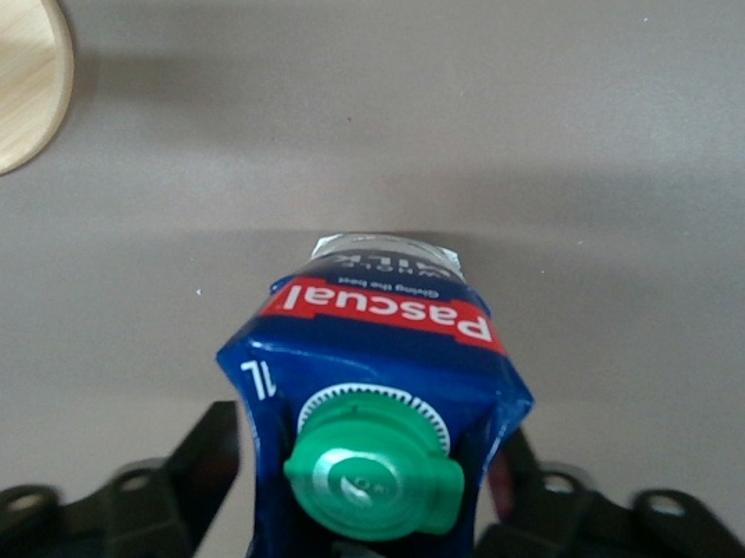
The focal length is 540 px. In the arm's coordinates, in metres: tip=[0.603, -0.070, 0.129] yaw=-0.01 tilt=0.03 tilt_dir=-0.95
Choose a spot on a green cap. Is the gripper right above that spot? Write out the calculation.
Green cap: pixel (370, 471)
Going straight down, the gripper lands at: (371, 329)
Gap right in the image ≈ 0.006 m
Gap up in the image ≈ 0.027 m (measured in the arm's xy plane; from this camera angle, the point appears below the landing spot)
Image right, in the arm's axes = (cos(yaw), sin(yaw)) = (cos(-0.01), sin(-0.01)) = (1.000, -0.010)
Image up, in the arm's axes = (-sin(yaw), cos(yaw)) = (0.010, 1.000)
Move = gap right × image right + gap up × image up = 0.006 × (1.000, -0.010) + 0.027 × (0.010, 1.000) = (0.006, 0.027) m
New position = tip + move = (0.603, -0.070) + (0.006, 0.027) = (0.609, -0.043) m
Length of the move = √(0.006² + 0.027²) = 0.028 m
Lined up (within 0.02 m)? 0.028 ≥ 0.02, so no
